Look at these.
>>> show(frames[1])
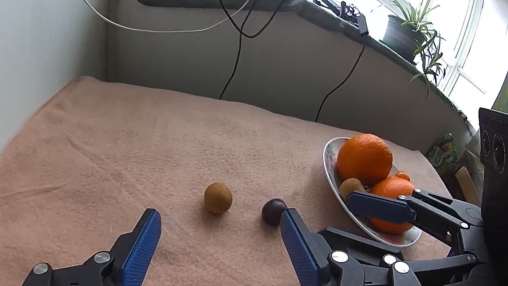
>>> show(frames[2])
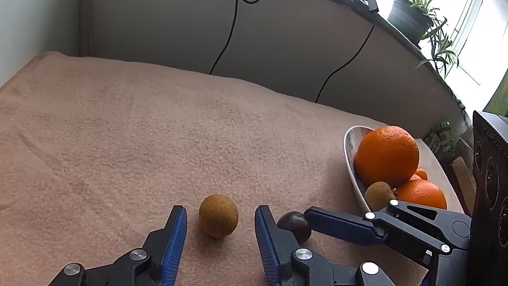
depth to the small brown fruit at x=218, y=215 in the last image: 13 centimetres
